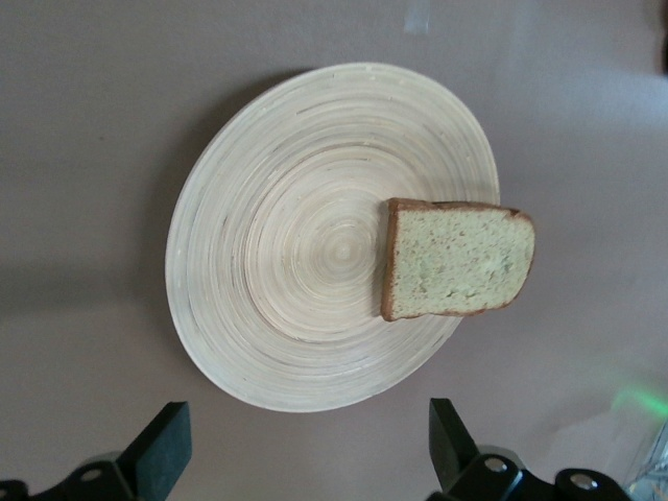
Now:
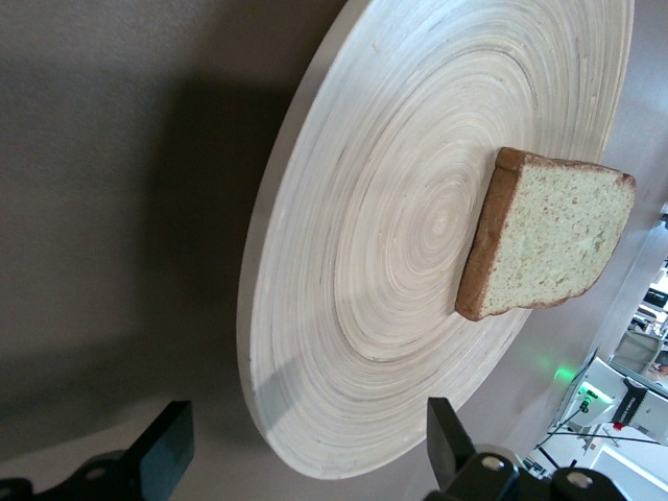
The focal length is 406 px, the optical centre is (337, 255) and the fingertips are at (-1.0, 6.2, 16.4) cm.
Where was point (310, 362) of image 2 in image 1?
[233, 330]
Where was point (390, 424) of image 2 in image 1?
[319, 386]
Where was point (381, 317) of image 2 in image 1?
[302, 312]
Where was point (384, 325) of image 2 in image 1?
[306, 317]
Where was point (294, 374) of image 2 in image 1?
[218, 334]
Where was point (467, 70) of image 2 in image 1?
[325, 160]
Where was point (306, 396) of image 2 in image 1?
[231, 349]
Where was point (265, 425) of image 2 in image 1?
[191, 354]
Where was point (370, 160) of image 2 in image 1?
[256, 219]
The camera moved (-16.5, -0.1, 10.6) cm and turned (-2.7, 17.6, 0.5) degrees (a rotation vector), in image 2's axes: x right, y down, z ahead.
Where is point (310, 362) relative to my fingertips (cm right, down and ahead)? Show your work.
Same point in image 1: (233, 330)
Lens distortion: small
Without the rotation = (233, 330) rotated by (2.7, -17.6, -0.5) degrees = (86, 321)
Shift in x = 86 - 310 = -224 px
Pixels from centre = 86 - 337 = -251 px
Depth = (focal length * move right - pixels from centre * move ahead) / shift = (406 * (-16.5) - (-251) * 10.6) / (-224) = (-6699 - (-2660.6)) / (-224) = -4038.4 / (-224) = 18.0 cm
Right of the camera = (x - centre x) * depth / focal length = (310 - 337) * 18.0 / 406 = -1.2 cm
Down from the camera = (y - centre y) * depth / focal length = (362 - 255) * 18.0 / 406 = 4.7 cm
From the fingertips = (right, down, depth) - fingertips = (-1.2, 4.7, 18.0) - (-1.0, 6.2, 16.4) = (-0.2, -1.5, 1.6) cm
Is that point where the fingertips would close? no
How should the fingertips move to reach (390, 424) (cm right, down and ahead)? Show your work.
Same point in image 1: (319, 386)
Lens distortion: small
Without the rotation = (319, 386) rotated by (2.7, -17.6, -0.5) degrees = (191, 373)
Shift in x = 191 - 390 = -199 px
Pixels from centre = 191 - 337 = -146 px
Depth = (focal length * move right - pixels from centre * move ahead) / shift = (406 * (-16.5) - (-146) * 10.6) / (-199) = (-6699 - (-1547.6)) / (-199) = -5151.4 / (-199) = 25.9 cm
Right of the camera = (x - centre x) * depth / focal length = (390 - 337) * 25.9 / 406 = 3.4 cm
Down from the camera = (y - centre y) * depth / focal length = (424 - 255) * 25.9 / 406 = 10.8 cm
From the fingertips = (right, down, depth) - fingertips = (3.4, 10.8, 25.9) - (-1.0, 6.2, 16.4) = (4.4, 4.6, 9.5) cm
Is that point where the fingertips would close? no
